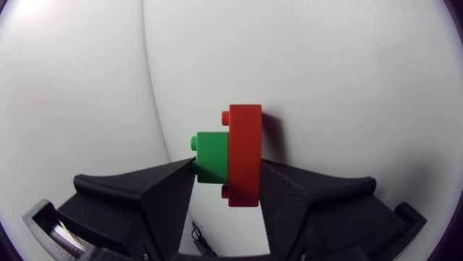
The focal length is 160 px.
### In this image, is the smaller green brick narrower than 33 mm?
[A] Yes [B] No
[A]

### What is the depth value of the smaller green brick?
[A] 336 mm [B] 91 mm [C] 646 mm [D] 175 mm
[B]

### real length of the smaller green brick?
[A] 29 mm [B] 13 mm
[A]

